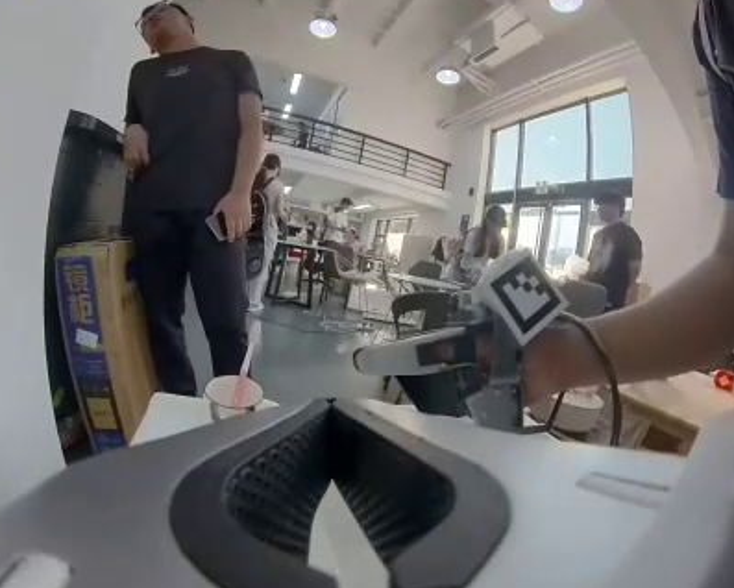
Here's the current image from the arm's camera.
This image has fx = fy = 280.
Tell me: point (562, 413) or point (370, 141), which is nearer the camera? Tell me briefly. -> Going with point (562, 413).
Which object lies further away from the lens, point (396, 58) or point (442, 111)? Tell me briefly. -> Point (442, 111).
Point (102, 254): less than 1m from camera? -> yes
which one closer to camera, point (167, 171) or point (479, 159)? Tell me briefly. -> Looks like point (167, 171).
